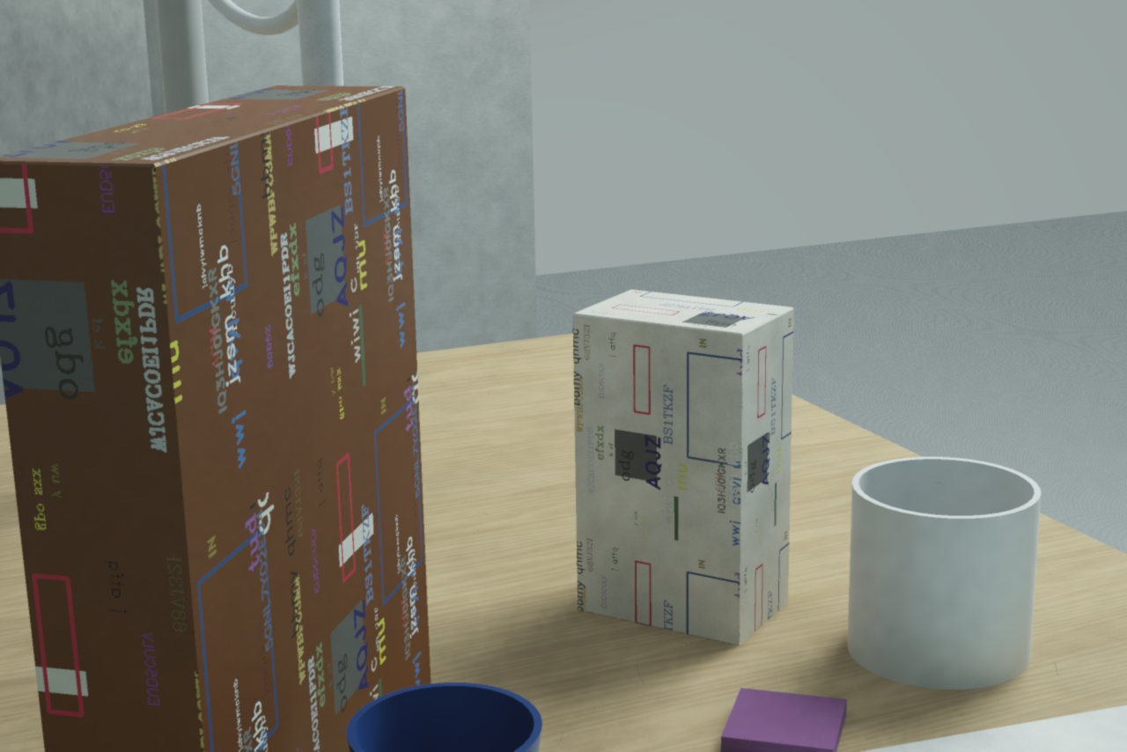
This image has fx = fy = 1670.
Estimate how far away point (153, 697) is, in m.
0.533
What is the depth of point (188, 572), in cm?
51.7
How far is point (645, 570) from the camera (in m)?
0.874
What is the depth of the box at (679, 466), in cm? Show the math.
Actual size ≈ 17.6 cm
Edge pixels: (677, 631), (683, 296)
Size in the image = √((683 − 677)² + (631 − 296)²) = 335 px
Depth = focal length × actual size / size in the image = 1670 × 17.6 / 335 = 87.7 cm
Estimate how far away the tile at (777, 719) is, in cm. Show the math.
Actual size ≈ 5.3 cm
Edge pixels: (728, 719), (844, 719)
Size in the image = 844 − 728 = 116 px
Depth = focal length × actual size / size in the image = 1670 × 5.3 / 116 = 76.3 cm
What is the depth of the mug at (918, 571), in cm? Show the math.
Actual size ≈ 8.9 cm
Edge pixels: (849, 567), (1035, 579)
Size in the image = √((1035 − 849)² + (579 − 567)²) = 186 px
Depth = focal length × actual size / size in the image = 1670 × 8.9 / 186 = 79.9 cm
